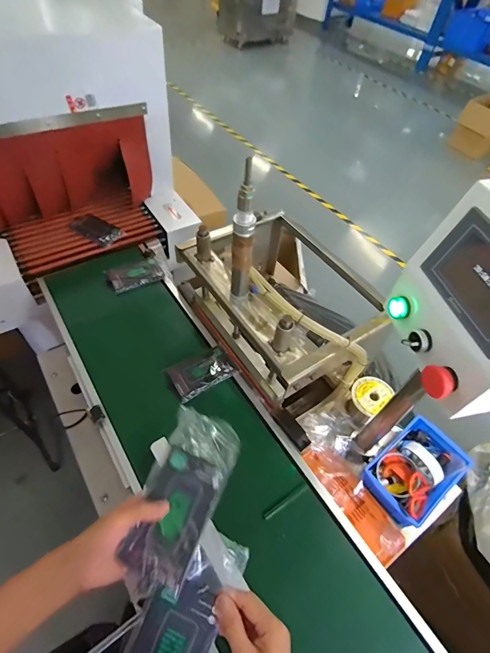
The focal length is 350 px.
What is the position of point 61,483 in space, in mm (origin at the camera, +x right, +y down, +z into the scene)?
(-706, 603, 1340)

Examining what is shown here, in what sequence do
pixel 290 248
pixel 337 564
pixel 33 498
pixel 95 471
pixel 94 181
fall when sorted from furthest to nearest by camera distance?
pixel 290 248 > pixel 33 498 > pixel 94 181 > pixel 95 471 > pixel 337 564

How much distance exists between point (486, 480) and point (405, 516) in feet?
1.157

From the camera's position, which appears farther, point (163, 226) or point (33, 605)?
point (163, 226)

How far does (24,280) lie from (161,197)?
480mm

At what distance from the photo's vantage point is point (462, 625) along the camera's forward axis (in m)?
1.010

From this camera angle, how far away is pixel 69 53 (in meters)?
0.892

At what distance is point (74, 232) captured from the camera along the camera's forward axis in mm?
1028

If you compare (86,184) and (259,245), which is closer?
(259,245)

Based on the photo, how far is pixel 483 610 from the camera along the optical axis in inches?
38.93

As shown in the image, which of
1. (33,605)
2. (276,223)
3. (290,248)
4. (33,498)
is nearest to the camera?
(33,605)

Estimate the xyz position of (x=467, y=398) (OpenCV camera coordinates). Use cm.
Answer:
(24.3, 7.8, 38.0)

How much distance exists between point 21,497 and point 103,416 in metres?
0.929

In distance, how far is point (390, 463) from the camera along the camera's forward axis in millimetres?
719

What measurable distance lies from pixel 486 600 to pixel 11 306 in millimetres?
1550

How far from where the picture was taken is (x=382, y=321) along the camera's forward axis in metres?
0.639

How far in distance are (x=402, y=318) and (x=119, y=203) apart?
95.8cm

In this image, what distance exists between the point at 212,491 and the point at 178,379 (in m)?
0.357

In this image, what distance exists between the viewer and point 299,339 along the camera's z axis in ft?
2.818

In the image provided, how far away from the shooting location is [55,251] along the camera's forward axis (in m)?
0.996

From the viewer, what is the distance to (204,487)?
41.8cm

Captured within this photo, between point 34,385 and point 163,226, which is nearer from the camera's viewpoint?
point 163,226

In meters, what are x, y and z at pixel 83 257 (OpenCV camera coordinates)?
(-0.457, -0.196, 0.989)
